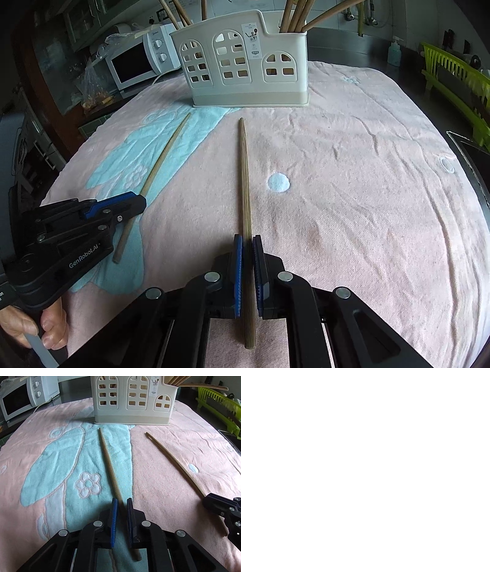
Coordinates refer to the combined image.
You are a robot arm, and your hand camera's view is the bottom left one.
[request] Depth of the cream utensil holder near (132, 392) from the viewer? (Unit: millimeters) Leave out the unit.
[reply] 186
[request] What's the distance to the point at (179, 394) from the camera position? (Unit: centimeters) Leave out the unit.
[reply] 72.2
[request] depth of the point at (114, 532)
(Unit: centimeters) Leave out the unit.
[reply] 7.7
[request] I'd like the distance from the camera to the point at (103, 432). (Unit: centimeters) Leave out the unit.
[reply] 22.0
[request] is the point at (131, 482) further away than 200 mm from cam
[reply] no
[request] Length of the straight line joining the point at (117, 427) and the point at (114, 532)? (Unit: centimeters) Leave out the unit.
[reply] 20.9
